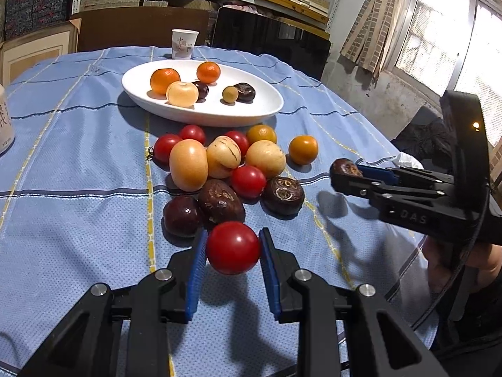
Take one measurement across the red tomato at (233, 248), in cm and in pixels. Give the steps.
Real span ≈ 3.0 cm
Edge pixels: (233, 221), (233, 275)
Span in pixels = 275 − 221 = 54 px
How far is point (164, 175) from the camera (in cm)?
19.7
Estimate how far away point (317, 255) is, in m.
0.170
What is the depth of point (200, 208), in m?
0.156
